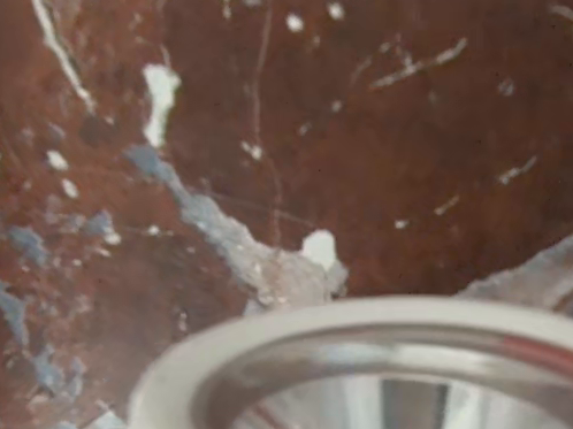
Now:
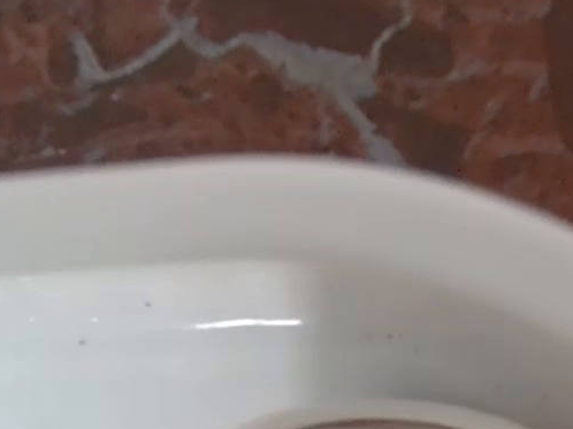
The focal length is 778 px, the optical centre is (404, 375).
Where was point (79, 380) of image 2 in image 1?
out of view
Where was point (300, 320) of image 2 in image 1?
out of view
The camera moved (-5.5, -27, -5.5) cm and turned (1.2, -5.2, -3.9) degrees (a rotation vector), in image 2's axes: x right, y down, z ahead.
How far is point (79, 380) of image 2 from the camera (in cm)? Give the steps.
Match in image 1: out of view, so can't triangulate
Depth by eye ≈ 11.8 cm
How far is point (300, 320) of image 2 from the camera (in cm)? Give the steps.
Match in image 1: out of view, so can't triangulate
Depth by eye ≈ 11.4 cm
